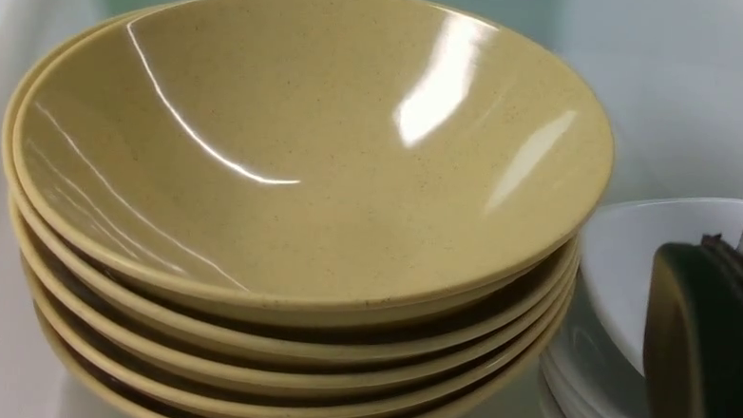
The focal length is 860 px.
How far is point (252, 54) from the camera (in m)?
0.409
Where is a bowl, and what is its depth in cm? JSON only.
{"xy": [315, 153], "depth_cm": 41.0}
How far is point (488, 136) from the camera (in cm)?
38.4
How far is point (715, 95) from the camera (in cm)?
46.2
